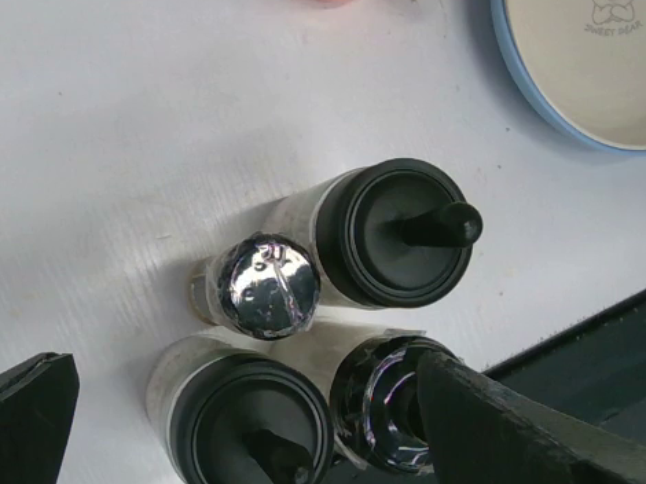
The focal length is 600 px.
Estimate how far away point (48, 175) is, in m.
0.307
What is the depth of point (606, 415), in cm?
40.3
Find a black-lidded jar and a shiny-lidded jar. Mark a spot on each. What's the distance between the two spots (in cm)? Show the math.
Black-lidded jar: at (385, 224), depth ≈ 23.4 cm
Shiny-lidded jar: at (356, 359), depth ≈ 24.6 cm
Difference across the image ≈ 5.5 cm
Depth difference = 24.6 - 23.4 = 1.2 cm
Straight-line distance = sqrt(difference across the image^2 + depth difference^2) = sqrt(5.5^2 + 1.2^2) = 5.6 cm
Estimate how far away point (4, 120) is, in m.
0.302
